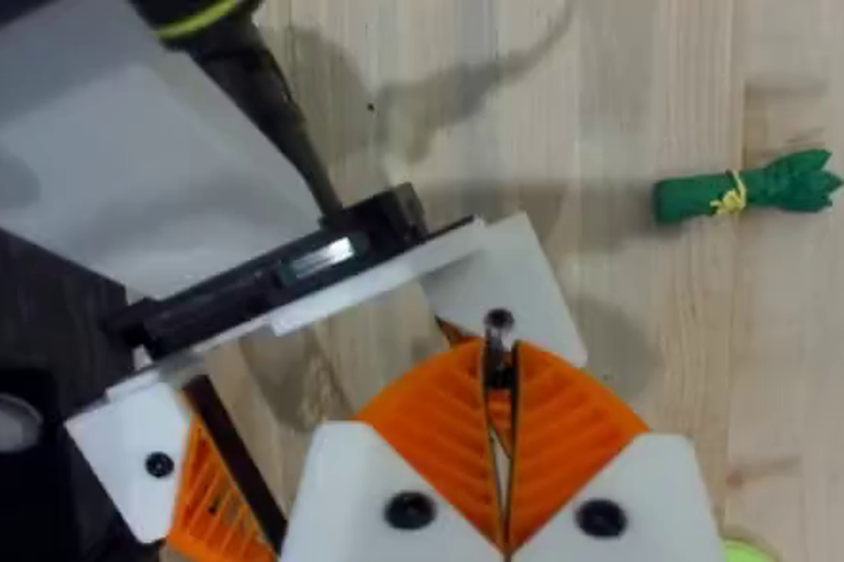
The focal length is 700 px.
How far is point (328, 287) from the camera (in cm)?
21.3
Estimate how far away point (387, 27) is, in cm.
38.3
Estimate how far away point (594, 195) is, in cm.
40.1
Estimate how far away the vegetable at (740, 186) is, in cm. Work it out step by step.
Real span ≈ 9.8 cm
Endpoints: (653, 195), (840, 177)
Span in the image = √((840 − 653)² + (195 − 177)²) = 188 px
Distance from the camera = focal length × real span / span in the image = 700 × 9.8 / 188 = 36.5 cm
